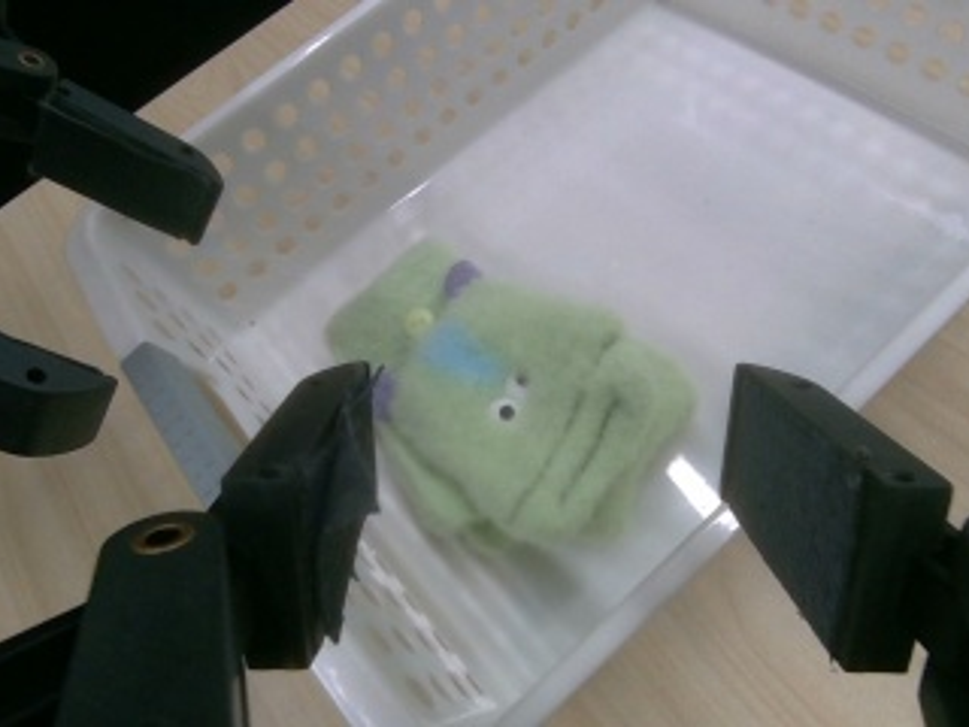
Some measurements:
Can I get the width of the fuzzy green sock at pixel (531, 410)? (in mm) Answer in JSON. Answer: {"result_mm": 77}
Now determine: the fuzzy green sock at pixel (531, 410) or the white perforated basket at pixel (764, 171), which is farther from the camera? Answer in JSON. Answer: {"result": "white perforated basket"}
